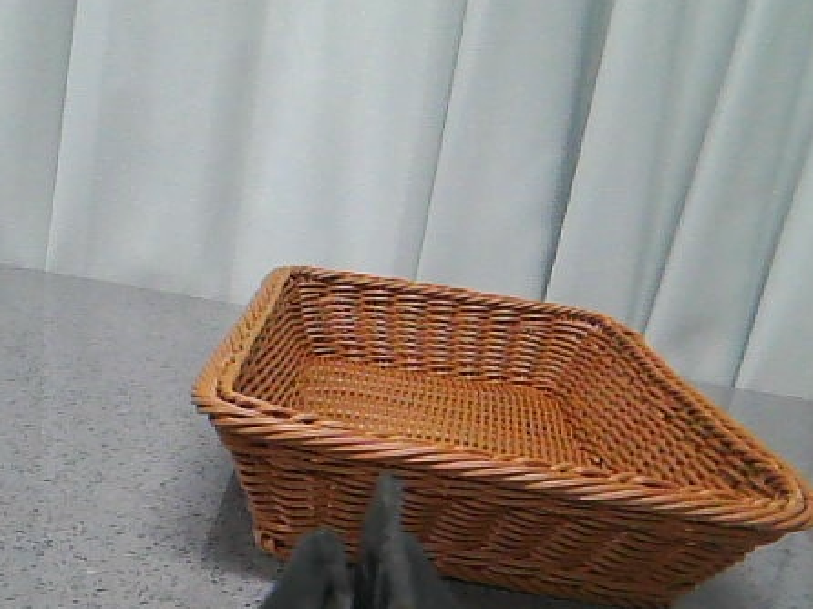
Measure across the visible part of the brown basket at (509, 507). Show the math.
True size ≈ 24.1 cm
Edge pixels: (193, 396), (810, 486)
Size in the image = √((810 - 193)² + (486 - 396)²) = 624 px
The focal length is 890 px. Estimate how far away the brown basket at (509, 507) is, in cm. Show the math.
Depth = focal length · true size / size in the image = 890 · 24.1 / 624 = 34.4 cm
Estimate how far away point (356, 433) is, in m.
0.31
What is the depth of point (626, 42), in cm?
71.6
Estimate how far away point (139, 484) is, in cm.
40.4
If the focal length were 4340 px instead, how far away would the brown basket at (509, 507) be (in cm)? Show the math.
Depth = focal length · true size / size in the image = 4340 · 24.1 / 624 = 167.6 cm
